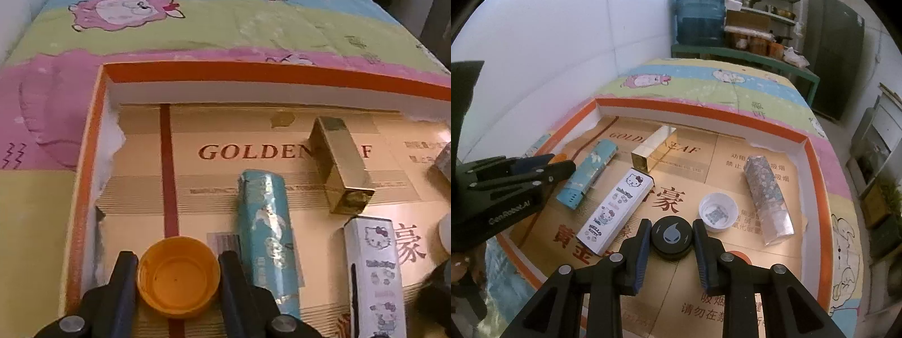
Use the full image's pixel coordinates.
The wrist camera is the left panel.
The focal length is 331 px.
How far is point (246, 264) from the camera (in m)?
0.125
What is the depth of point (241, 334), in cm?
7.7
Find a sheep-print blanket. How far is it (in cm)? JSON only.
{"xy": [183, 16], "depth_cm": 30.2}
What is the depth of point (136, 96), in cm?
19.7
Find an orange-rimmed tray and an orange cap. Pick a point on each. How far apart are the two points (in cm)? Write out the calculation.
Orange-rimmed tray: at (291, 72), depth: about 19.0 cm
Orange cap: at (178, 279), depth: about 11.9 cm
Gap in the image plane: about 12.4 cm
Depth gap = 19.0 - 11.9 = 7.1 cm
Distance = sqrt(gap in the image plane^2 + depth gap^2) = sqrt(12.4^2 + 7.1^2) = 14.3 cm
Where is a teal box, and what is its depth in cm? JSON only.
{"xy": [267, 233], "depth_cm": 12.8}
